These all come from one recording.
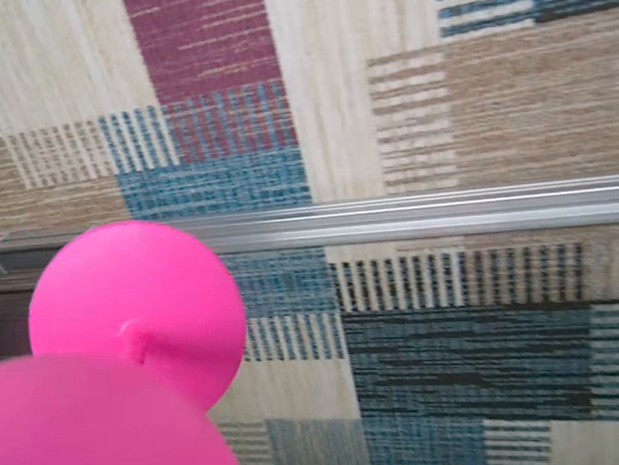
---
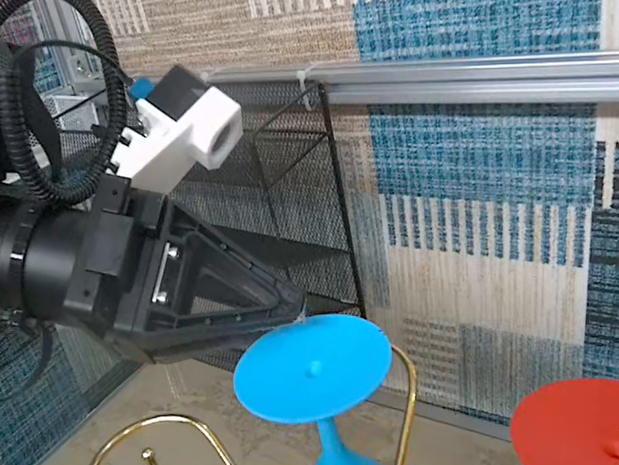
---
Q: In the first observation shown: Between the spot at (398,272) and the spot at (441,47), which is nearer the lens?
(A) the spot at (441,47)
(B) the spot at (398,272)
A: A
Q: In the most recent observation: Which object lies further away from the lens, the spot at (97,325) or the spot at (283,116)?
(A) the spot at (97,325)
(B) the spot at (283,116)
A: B
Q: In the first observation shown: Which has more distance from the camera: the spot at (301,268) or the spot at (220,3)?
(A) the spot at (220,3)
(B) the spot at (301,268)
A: B
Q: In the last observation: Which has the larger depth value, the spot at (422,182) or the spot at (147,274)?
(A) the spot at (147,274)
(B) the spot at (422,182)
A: B
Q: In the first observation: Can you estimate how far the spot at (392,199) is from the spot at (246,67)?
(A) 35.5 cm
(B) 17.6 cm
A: B
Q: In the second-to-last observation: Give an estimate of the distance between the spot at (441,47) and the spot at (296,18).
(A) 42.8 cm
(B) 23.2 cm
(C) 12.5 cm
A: C
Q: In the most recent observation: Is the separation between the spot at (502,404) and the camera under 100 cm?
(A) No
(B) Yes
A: B
